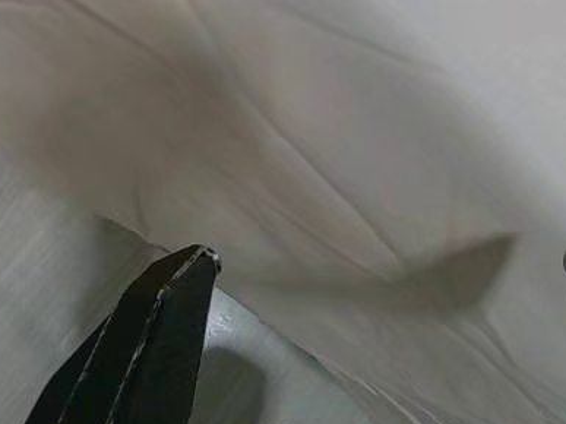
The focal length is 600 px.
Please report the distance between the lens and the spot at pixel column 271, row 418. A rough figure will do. about 53cm
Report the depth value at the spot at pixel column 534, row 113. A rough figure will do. about 12cm
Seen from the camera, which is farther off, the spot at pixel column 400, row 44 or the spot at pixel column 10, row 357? the spot at pixel column 10, row 357
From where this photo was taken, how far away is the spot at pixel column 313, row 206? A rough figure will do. about 19cm
